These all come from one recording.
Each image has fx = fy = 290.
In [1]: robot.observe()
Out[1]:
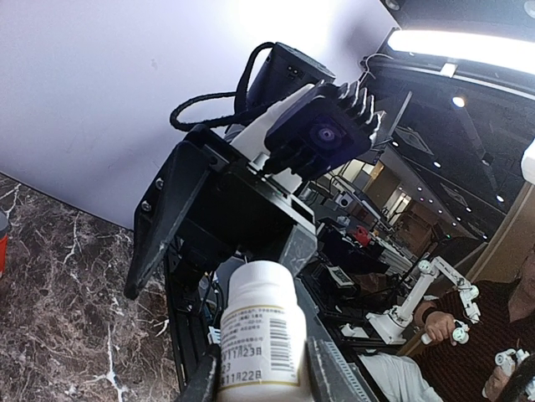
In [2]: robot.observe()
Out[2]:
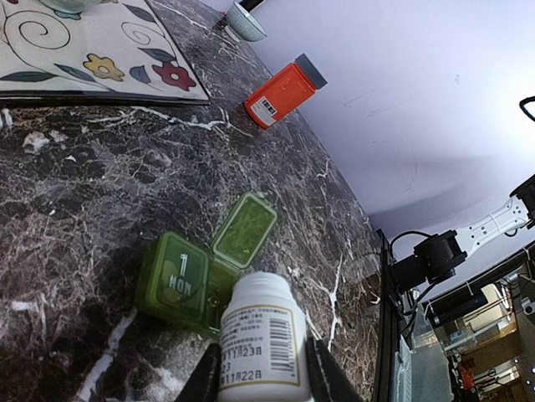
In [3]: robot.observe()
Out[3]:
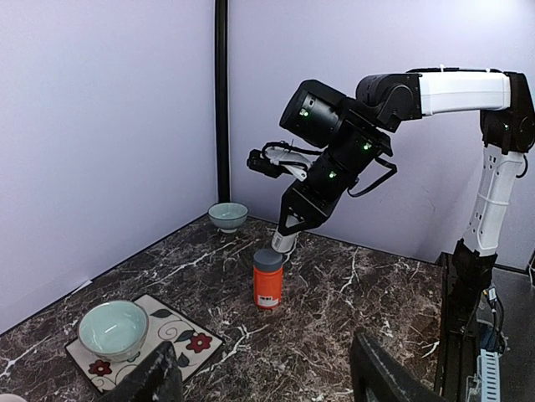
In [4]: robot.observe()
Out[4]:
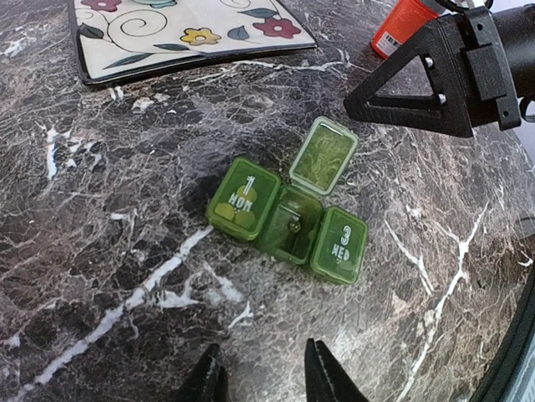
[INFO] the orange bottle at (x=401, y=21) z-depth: 257 mm
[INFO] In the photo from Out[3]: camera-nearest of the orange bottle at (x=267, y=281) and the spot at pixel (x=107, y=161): The orange bottle at (x=267, y=281)
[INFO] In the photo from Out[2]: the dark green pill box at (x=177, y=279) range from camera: 119 mm
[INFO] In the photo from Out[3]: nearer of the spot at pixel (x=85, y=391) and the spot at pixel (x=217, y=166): The spot at pixel (x=85, y=391)
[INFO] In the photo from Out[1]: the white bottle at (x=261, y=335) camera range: 83 mm
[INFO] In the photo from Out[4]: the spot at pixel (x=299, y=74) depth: 238 mm
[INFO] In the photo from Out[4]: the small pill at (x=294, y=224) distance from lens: 159 mm
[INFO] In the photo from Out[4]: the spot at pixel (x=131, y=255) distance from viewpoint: 139 mm
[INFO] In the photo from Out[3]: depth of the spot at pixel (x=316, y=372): 386 mm
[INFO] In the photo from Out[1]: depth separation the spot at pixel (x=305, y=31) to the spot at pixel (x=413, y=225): 4110 mm
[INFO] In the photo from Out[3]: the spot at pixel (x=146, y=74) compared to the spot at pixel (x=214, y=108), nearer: The spot at pixel (x=146, y=74)
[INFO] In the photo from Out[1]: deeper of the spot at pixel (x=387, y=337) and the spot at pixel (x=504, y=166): The spot at pixel (x=504, y=166)
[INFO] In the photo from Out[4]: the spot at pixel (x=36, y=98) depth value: 156 mm
